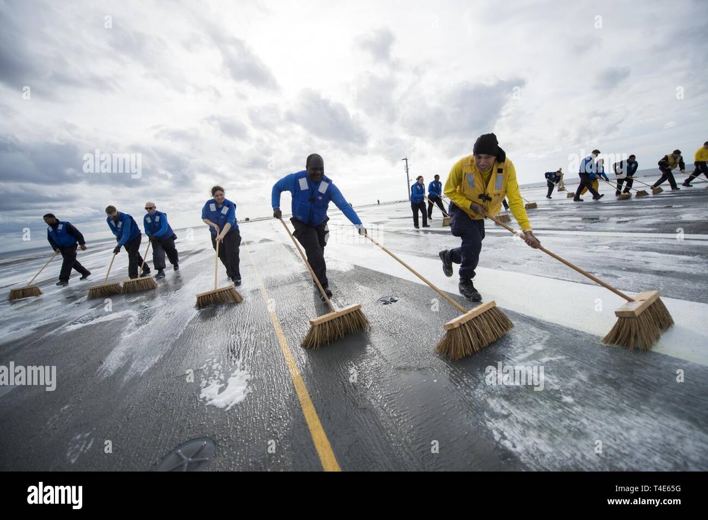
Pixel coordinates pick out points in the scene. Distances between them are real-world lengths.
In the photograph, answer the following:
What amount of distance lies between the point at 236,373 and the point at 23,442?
1527mm

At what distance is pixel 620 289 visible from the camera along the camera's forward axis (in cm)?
311

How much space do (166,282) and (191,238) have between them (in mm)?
27976

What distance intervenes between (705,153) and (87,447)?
1965cm

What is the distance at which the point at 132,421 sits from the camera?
2145 millimetres

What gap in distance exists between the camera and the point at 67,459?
6.05 feet

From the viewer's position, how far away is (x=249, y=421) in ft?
6.48

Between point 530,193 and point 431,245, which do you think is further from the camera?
point 530,193

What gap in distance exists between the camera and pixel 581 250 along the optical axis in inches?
193

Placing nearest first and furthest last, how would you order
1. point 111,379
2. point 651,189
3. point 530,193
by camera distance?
point 111,379
point 651,189
point 530,193

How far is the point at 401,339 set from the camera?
284 centimetres

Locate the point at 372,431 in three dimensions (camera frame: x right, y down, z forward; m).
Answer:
(0.12, 1.10, 1.74)

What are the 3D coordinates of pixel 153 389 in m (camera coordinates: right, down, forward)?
(-1.89, 1.22, 2.56)

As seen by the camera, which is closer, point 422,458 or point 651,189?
point 422,458

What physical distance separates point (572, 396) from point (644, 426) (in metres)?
0.33

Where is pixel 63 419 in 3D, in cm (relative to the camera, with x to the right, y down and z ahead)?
(-244, 134, 228)

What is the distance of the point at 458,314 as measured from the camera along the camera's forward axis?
3.25m

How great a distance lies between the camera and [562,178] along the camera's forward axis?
21547mm

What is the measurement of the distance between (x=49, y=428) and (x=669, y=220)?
427 inches

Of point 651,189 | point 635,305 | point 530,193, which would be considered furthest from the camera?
point 530,193

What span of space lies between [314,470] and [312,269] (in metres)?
3.22

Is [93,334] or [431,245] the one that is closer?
[93,334]

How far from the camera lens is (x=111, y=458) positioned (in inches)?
71.5
